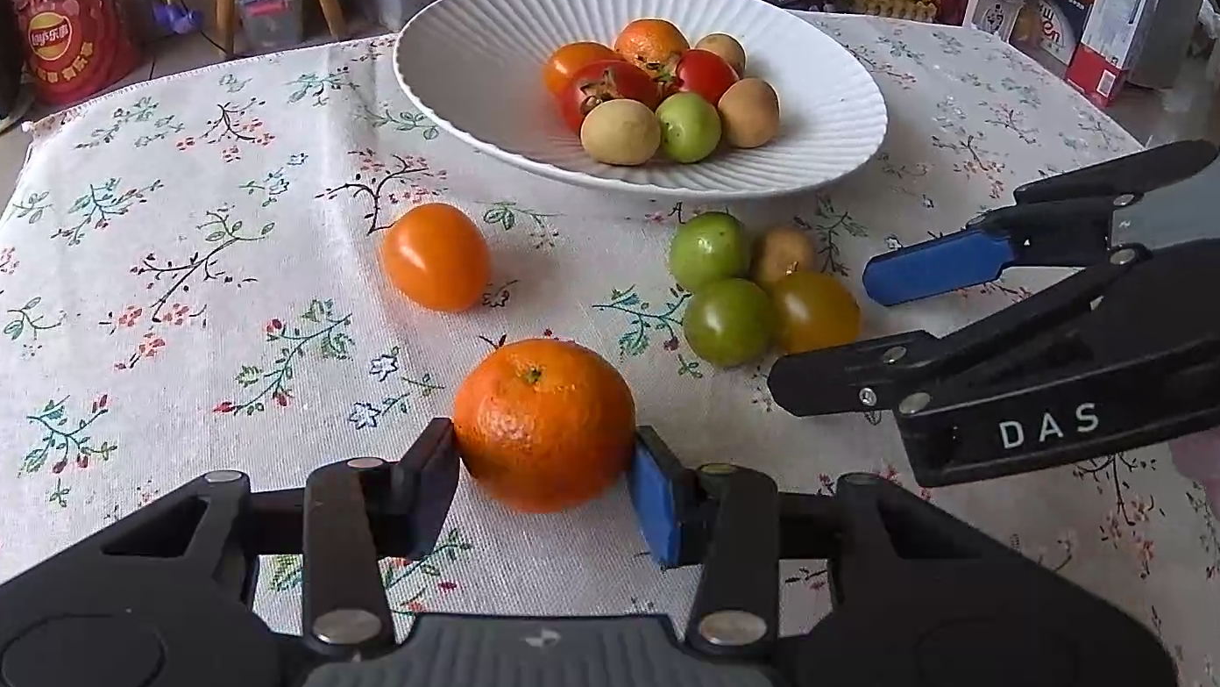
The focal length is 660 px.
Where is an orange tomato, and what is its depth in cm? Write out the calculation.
Pixel: (436, 258)
Edge pixels: (399, 219), (478, 299)
Size in pixels = sqrt((478 - 399)^2 + (299 - 219)^2) = 112 px
Actual size: about 3.4 cm
Distance from the camera = focal length * actual size / size in pixels = 660 * 3.4 / 112 = 20.0 cm
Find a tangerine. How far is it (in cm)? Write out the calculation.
Pixel: (543, 416)
Edge pixels: (454, 425), (634, 425)
Size in pixels = 634 - 454 = 180 px
Actual size: about 3.8 cm
Distance from the camera = focal length * actual size / size in pixels = 660 * 3.8 / 180 = 13.9 cm
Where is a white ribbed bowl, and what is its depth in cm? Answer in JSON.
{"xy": [471, 56], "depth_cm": 27.4}
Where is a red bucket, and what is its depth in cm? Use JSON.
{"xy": [81, 48], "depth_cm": 90.8}
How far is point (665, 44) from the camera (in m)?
0.272
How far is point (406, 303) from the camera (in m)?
0.206
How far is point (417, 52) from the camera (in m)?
0.252
